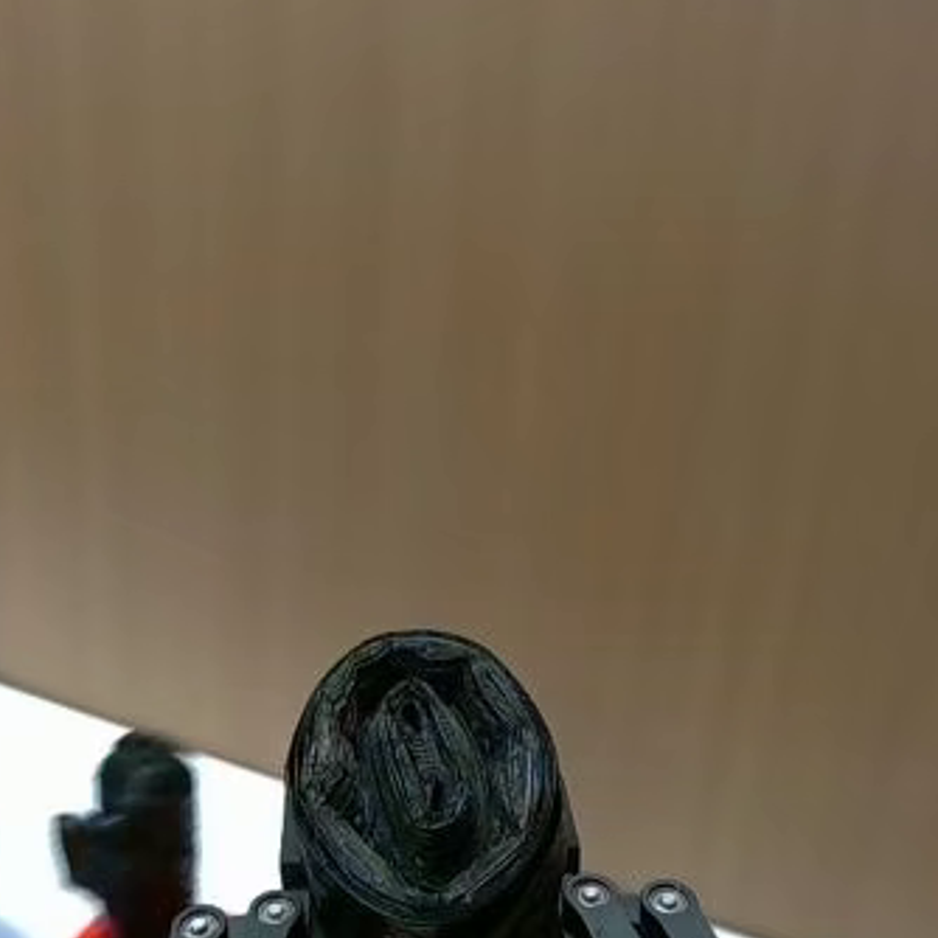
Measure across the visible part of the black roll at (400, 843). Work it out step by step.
Physical size ≈ 3.3 cm
Edges: (303, 864), (566, 808)
Size in the image = √((566 - 303)² + (864 - 808)²) = 269 px
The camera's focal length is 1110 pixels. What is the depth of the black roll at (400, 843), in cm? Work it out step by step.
Distance from the camera = focal length · physical size / size in the image = 1110 · 3.3 / 269 = 13.6 cm
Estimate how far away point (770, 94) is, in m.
0.44
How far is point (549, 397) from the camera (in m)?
0.52
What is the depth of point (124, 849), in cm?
38.9
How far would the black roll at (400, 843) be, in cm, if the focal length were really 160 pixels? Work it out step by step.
Distance from the camera = focal length · physical size / size in the image = 160 · 3.3 / 269 = 2.0 cm
